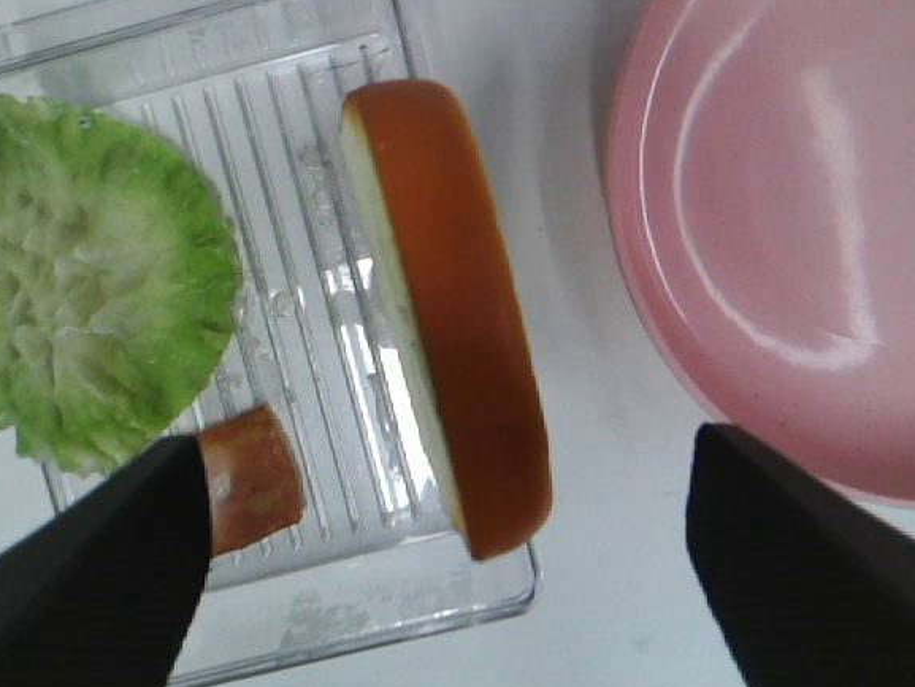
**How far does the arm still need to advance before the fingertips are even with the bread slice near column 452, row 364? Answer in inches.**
0.5 in.

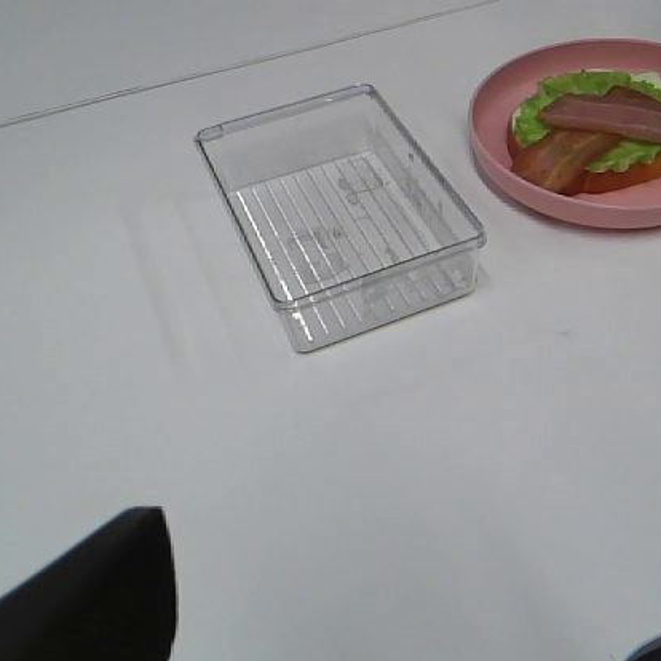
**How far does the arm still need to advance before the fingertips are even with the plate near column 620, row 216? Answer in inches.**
15.9 in.

